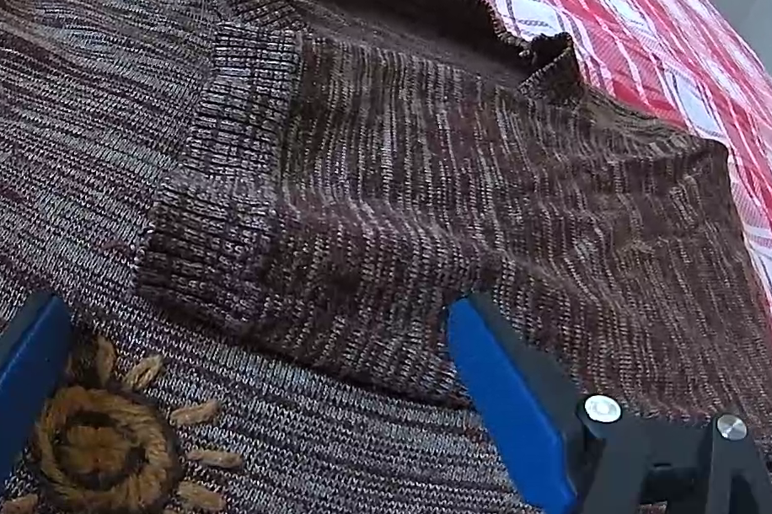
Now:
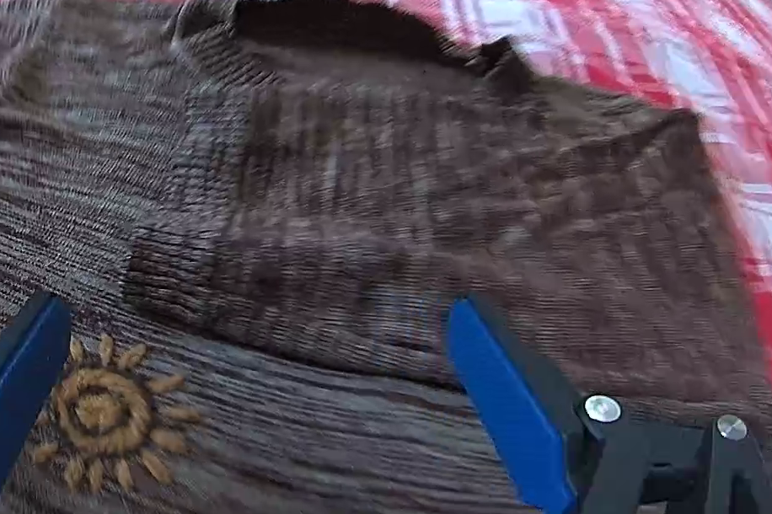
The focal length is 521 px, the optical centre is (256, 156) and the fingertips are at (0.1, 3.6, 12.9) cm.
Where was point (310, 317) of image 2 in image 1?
[386, 331]
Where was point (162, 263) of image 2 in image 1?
[197, 244]
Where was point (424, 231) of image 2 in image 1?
[497, 233]
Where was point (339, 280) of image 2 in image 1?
[422, 286]
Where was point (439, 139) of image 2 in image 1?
[500, 129]
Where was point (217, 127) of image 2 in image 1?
[256, 73]
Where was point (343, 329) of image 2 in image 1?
[423, 349]
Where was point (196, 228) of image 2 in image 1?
[242, 200]
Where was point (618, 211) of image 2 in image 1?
[664, 236]
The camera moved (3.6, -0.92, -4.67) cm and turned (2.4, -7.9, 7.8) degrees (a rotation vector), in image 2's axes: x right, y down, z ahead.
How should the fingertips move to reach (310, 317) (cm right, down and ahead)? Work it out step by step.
Match in image 1: (386, 331)
Lens distortion: small
Without the rotation = (386, 331) rotated by (-2.4, 7.9, -7.8) degrees = (494, 339)
Shift in x = 494 - 310 = 184 px
Pixels from centre = 494 - 256 = 238 px
Depth = (focal length · move right - pixels from centre · move ahead) / shift = (521 · 3.6 - 238 · (-4.67)) / 184 = (1875.6 - (-1111.46)) / 184 = 2987.06 / 184 = 16.2 cm
Right of the camera ≈ 1.7 cm
Down from the camera ≈ 5.2 cm
From the fingertips = (right, down, depth) - fingertips = (1.7, 5.2, 16.2) - (0.1, 3.6, 12.9) = (1.6, 1.6, 3.3) cm
Between the fingers? no
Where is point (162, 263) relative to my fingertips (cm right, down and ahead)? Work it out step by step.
Match in image 1: (197, 244)
Lens distortion: small
Without the rotation = (197, 244) rotated by (-2.4, 7.9, -7.8) degrees = (283, 268)
Shift in x = 283 - 162 = 121 px
Pixels from centre = 283 - 256 = 27 px
Depth = (focal length · move right - pixels from centre · move ahead) / shift = (521 · 3.6 - 27 · (-4.67)) / 121 = (1875.6 - (-126.09)) / 121 = 2001.69 / 121 = 16.5 cm
Right of the camera = (x - centre x) · depth / focal length = (162 - 256) · 16.5 / 521 = -3.0 cm
Down from the camera = (y - centre y) · depth / focal length = (263 - 156) · 16.5 / 521 = 3.4 cm
From the fingertips = (right, down, depth) - fingertips = (-3.0, 3.4, 16.5) - (0.1, 3.6, 12.9) = (-3.1, -0.2, 3.6) cm
Between the fingers? no
